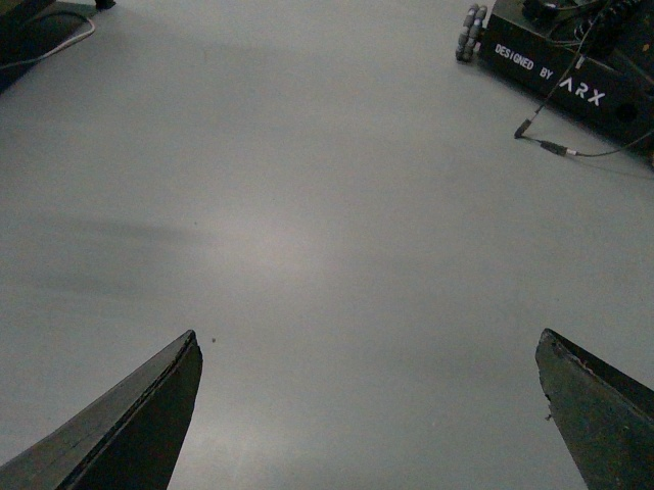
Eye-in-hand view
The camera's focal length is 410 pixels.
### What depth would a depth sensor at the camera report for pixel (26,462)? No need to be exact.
About 6 cm

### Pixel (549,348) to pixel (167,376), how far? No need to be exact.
About 8 cm

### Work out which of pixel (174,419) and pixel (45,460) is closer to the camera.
Pixel (45,460)

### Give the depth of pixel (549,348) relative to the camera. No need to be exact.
About 9 cm

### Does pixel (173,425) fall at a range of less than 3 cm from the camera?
No

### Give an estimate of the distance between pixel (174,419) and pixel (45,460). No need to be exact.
About 3 cm

